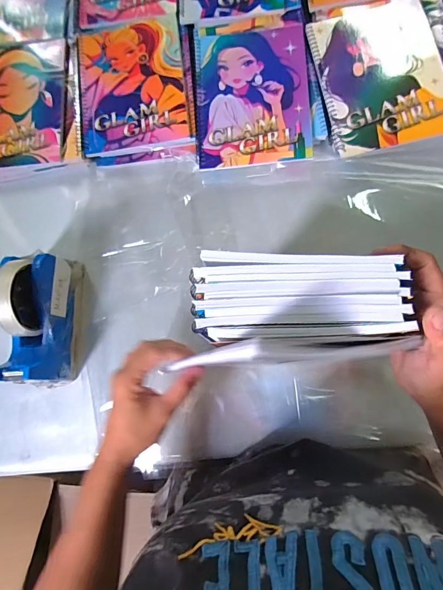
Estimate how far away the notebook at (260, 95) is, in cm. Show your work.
Endpoints: (254, 30), (253, 164)
Actual span ≈ 17.9 cm
Apparent span = √((254 - 253)² + (164 - 30)²) = 134 px
Focal length ≈ 370 px
Depth = focal length × actual span / apparent span = 370 × 17.9 / 134 = 49.4 cm
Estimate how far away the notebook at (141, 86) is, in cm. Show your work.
Endpoints: (135, 21), (135, 154)
Actual span ≈ 18.5 cm
Apparent span = 154 - 21 = 133 px
Depth = focal length × actual span / apparent span = 370 × 18.5 / 133 = 51.5 cm
